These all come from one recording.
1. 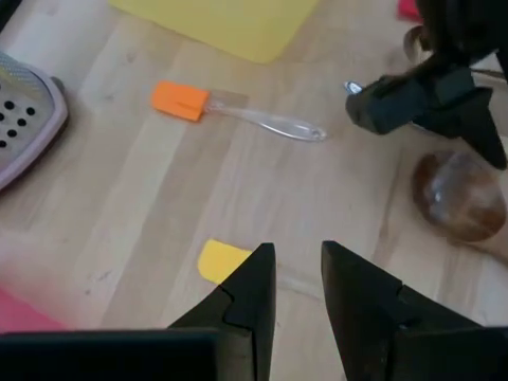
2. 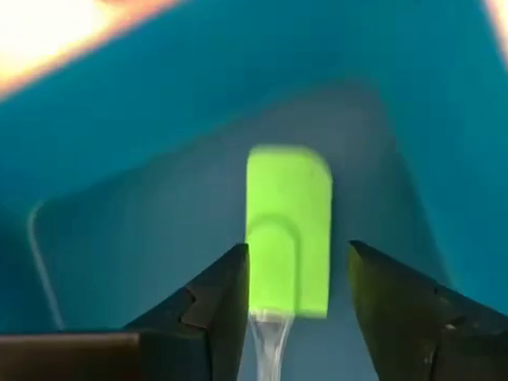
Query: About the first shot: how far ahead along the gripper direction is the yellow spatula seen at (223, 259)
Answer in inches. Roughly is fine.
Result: 5 inches
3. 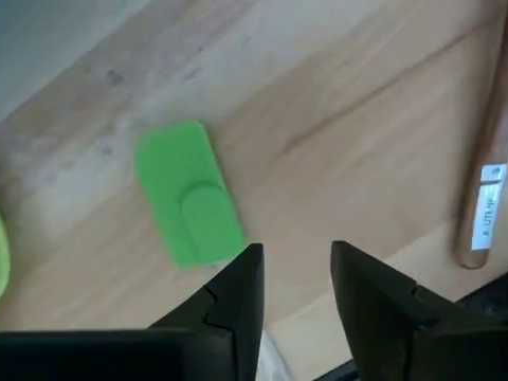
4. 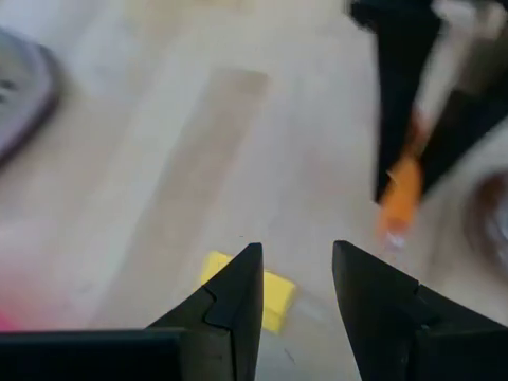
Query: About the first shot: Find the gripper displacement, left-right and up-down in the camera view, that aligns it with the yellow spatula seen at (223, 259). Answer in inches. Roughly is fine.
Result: 2 inches left, 3 inches down
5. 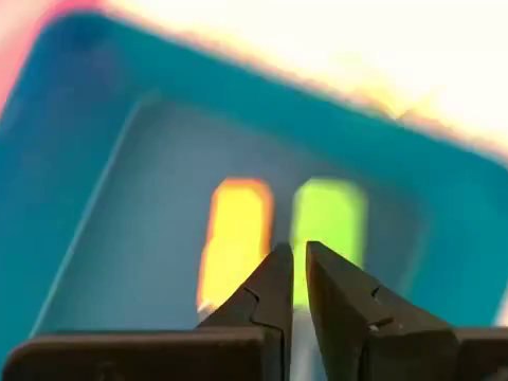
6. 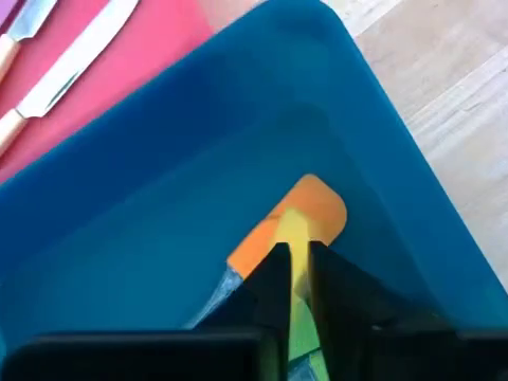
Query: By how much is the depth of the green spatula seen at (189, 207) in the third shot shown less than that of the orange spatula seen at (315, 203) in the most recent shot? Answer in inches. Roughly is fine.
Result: 1 inch
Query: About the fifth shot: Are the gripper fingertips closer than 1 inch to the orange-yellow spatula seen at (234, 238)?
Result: no
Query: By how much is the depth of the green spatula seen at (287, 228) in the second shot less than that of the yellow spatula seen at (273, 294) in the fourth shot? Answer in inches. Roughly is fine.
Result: 3 inches
